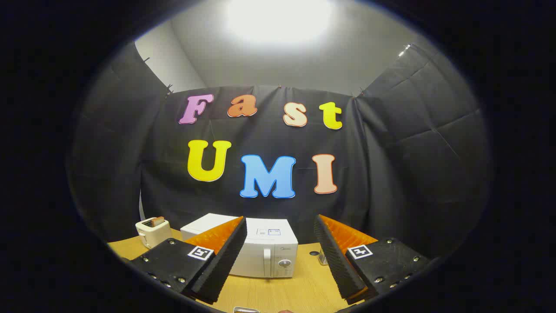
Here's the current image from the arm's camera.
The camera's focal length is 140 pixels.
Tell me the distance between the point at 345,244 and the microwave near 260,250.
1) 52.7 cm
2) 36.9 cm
2)
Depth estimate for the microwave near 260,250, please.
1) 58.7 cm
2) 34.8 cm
2)
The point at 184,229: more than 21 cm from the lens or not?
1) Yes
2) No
1)
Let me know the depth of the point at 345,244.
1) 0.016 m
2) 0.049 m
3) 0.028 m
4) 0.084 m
4)
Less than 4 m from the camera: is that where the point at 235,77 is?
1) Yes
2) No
1)
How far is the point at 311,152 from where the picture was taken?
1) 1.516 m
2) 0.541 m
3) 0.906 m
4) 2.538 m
3)
